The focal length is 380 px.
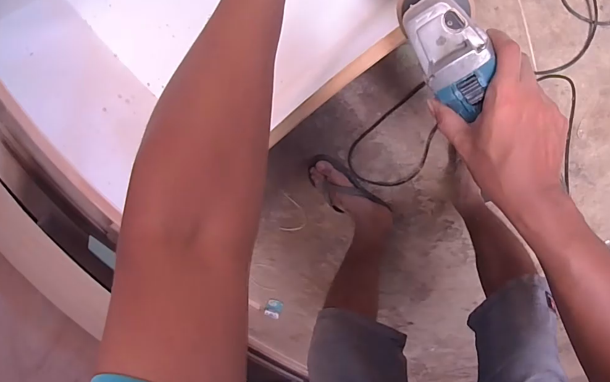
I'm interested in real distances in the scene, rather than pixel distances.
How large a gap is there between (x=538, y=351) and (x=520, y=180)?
12.05 inches

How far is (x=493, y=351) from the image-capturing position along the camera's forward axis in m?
0.480

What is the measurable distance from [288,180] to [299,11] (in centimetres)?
45.0

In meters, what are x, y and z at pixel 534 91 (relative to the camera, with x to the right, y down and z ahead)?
(0.176, -0.079, 0.249)

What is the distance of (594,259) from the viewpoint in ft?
0.731

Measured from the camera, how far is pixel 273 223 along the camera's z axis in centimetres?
109.2

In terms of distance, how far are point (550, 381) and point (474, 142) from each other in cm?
35.7

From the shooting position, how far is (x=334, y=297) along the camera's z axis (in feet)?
2.327

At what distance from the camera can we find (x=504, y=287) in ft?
1.707

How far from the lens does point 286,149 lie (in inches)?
36.93

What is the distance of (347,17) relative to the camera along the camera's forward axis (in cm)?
64.4

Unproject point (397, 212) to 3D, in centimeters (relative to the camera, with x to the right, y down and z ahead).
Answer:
(23.5, 5.5, 95.1)

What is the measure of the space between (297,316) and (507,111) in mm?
1226

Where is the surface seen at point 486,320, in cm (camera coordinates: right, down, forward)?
(28.3, 21.5, 53.9)

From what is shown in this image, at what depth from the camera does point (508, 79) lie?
0.249m

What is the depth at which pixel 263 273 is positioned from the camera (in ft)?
4.079
